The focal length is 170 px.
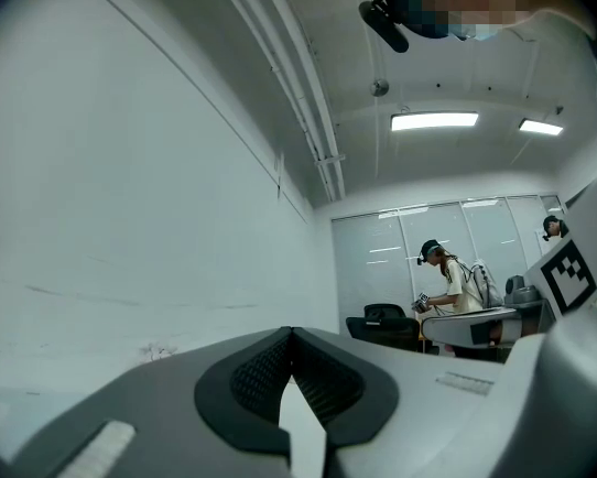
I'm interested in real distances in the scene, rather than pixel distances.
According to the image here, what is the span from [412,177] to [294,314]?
2731 millimetres

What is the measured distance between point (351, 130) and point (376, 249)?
6.261 ft

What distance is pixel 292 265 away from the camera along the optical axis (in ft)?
5.087

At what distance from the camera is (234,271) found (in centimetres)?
79.3

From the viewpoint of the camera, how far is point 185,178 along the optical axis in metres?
0.584

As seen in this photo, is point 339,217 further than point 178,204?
Yes

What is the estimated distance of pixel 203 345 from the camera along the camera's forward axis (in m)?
0.524

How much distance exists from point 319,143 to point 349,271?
169.9 centimetres

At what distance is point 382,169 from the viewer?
261.7 centimetres

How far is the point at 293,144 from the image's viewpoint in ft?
7.344

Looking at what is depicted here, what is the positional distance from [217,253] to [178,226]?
0.222m

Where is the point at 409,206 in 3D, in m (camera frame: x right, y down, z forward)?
(1.680, -0.511, 2.289)

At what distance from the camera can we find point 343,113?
6.721ft

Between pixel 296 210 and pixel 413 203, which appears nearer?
pixel 296 210

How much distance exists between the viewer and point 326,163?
1.913 meters

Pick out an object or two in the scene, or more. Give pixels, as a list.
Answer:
- person (452, 286)

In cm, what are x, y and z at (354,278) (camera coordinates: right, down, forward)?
(79.3, 54.7, 226.6)

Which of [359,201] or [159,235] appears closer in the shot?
[159,235]
